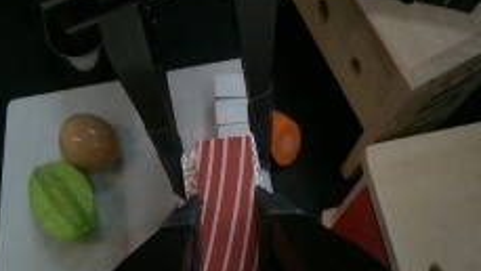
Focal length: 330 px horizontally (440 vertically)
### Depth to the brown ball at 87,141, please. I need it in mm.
315 millimeters.

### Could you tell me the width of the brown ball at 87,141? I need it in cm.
5.3 centimeters.

